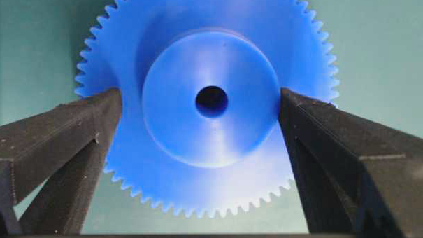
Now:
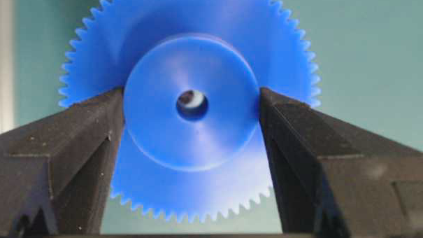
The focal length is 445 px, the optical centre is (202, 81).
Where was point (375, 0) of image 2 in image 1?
out of view
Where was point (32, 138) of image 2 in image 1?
on the gripper
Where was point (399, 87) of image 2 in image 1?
out of view
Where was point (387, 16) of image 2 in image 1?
out of view
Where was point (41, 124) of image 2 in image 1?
on the gripper
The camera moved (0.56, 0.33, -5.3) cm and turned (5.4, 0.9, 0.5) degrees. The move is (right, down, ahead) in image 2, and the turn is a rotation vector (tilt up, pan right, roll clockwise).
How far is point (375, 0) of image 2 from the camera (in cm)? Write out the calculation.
Same point in image 1: out of view, so can't triangulate
Estimated depth ≈ 21.6 cm
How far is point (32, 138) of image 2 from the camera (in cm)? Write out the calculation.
Same point in image 1: it moves with the camera, so can't triangulate
Estimated depth ≈ 9.8 cm
